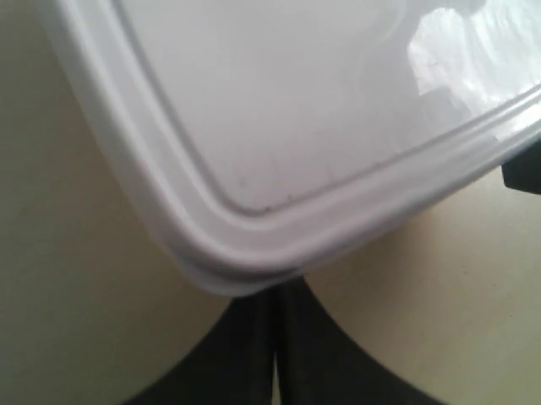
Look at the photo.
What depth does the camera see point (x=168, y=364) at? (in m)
about 0.141 metres
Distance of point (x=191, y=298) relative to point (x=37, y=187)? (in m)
about 0.063 metres
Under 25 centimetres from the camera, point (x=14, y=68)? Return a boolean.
true
